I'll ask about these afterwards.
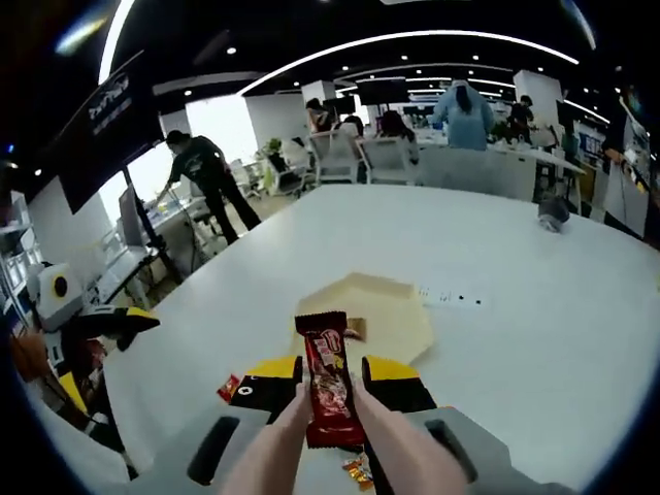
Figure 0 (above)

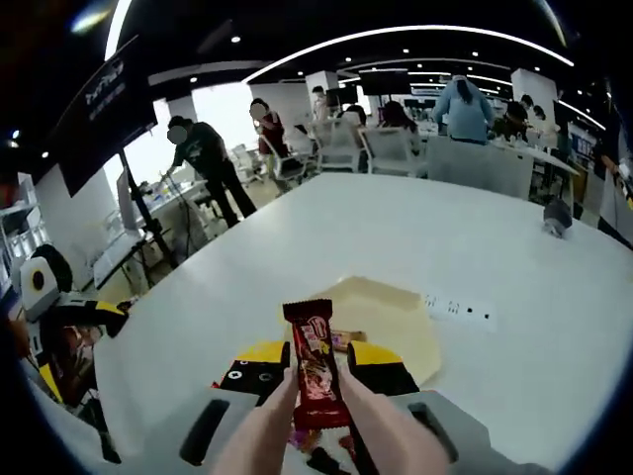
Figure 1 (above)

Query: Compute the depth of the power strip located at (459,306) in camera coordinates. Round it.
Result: Roughly 0.22 meters.
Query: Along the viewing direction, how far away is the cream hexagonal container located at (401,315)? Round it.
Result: 0.23 meters from the camera.
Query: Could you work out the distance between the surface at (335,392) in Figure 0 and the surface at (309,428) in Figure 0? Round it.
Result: Roughly 0.02 meters.
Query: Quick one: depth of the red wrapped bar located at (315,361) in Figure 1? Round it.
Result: The red wrapped bar located at (315,361) in Figure 1 sits about 0.09 meters away.
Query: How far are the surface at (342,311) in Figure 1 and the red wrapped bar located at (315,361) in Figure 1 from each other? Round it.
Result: approx 0.17 meters
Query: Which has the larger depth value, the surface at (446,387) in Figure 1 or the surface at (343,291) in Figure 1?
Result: That would be the surface at (343,291) in Figure 1.
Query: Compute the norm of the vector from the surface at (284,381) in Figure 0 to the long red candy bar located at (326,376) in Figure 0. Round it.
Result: About 0.02 meters apart.
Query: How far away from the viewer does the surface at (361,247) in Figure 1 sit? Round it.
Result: It's about 0.33 meters away.
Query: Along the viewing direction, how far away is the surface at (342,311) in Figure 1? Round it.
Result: 0.25 meters from the camera.
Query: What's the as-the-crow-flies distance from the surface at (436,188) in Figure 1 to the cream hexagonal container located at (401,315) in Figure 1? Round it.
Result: approx 0.38 meters
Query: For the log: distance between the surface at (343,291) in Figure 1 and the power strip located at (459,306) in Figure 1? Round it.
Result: I get 0.16 meters.
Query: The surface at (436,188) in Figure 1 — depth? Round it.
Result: The depth is 0.46 meters.
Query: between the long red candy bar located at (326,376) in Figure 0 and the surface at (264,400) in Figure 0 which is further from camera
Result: I'd go with the long red candy bar located at (326,376) in Figure 0.
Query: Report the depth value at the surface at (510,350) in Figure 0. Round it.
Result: Depth: 0.15 meters.
